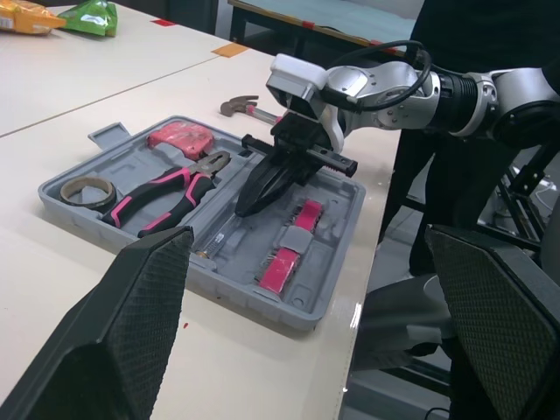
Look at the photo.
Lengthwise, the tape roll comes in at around 4.3 cm.
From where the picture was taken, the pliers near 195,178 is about 31.8 cm away.
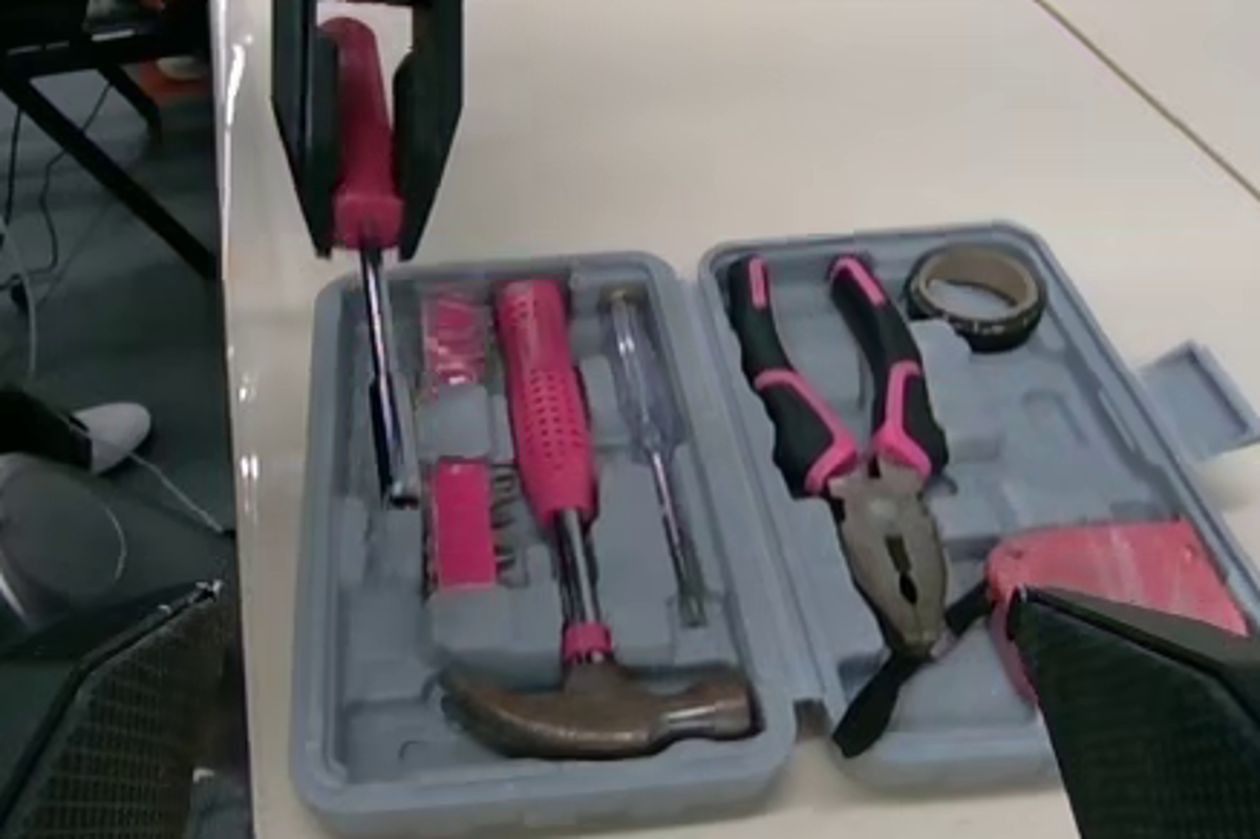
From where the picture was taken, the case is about 32.8 cm away.
